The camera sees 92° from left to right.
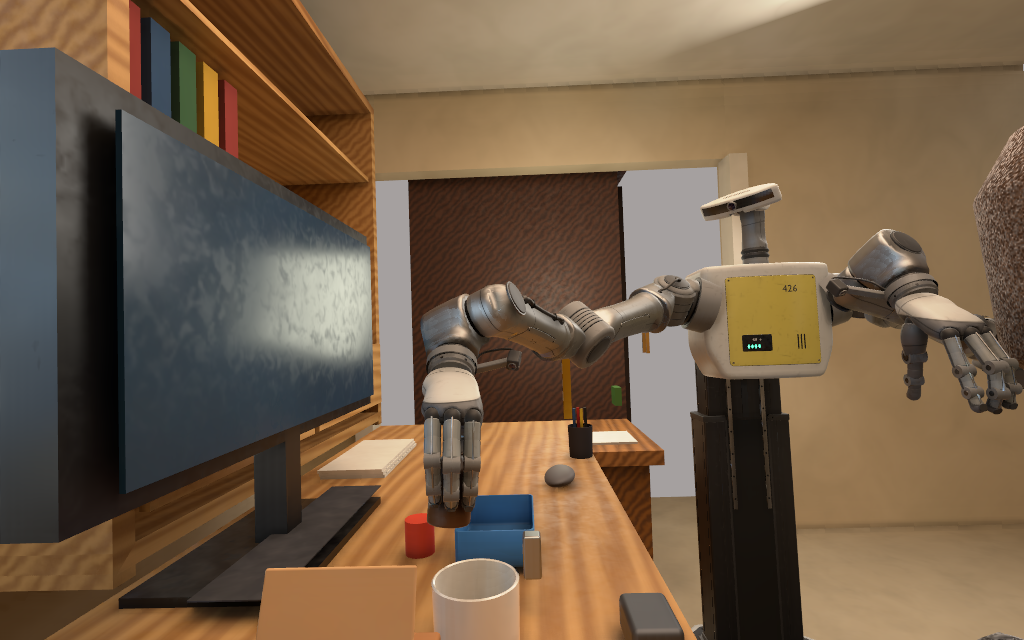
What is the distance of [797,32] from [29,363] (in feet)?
10.19

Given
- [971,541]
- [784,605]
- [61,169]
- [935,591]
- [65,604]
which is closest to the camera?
[61,169]

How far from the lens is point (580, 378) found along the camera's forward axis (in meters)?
3.06

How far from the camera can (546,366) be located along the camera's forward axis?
3.07 metres

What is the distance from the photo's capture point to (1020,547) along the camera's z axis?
2.51 m

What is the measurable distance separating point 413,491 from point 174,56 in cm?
119.5

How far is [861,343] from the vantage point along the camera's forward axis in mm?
2844

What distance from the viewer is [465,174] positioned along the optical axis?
3028 mm

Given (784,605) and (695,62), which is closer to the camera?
(784,605)

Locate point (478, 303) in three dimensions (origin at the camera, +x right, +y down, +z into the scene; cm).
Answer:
(-4.4, -2.2, 65.7)

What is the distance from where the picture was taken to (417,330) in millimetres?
3097

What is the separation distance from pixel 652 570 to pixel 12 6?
1.47 metres

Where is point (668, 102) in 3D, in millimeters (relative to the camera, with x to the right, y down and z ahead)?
(912, -1267, 2912)

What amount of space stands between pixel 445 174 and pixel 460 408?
2.68 metres

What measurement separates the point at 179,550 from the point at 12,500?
6.277 feet

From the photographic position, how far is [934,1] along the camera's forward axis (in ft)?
7.45

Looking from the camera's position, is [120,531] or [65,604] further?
[65,604]

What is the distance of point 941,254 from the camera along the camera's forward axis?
2846mm

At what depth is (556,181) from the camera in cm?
309.9

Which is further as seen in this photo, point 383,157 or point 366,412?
point 383,157

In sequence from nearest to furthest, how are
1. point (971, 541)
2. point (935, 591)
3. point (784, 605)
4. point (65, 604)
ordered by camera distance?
1. point (784, 605)
2. point (65, 604)
3. point (935, 591)
4. point (971, 541)

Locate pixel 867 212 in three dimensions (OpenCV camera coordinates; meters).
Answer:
(2.037, -0.616, 2.864)

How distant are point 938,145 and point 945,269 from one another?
2.339 ft
